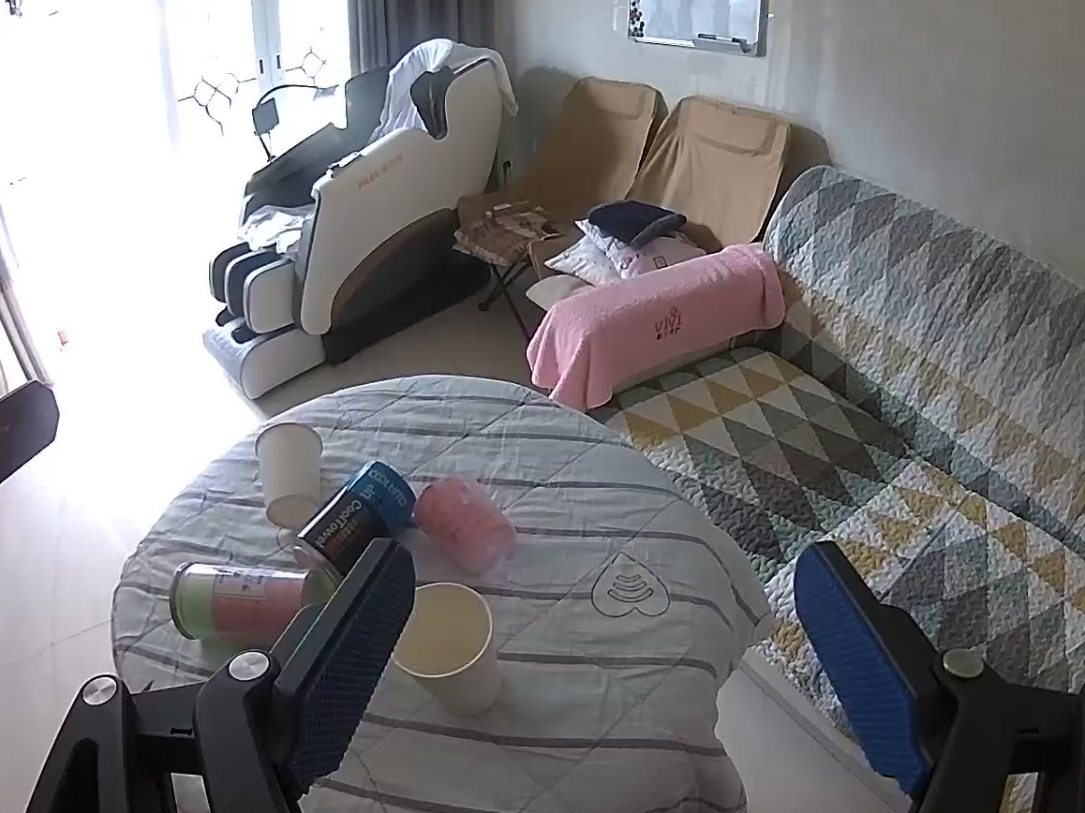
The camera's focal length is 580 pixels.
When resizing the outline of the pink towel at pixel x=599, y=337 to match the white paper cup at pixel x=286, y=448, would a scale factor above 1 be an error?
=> Yes
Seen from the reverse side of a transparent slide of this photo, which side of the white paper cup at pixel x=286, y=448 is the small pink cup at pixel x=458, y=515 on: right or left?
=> Left
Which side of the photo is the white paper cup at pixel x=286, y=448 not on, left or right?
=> Right
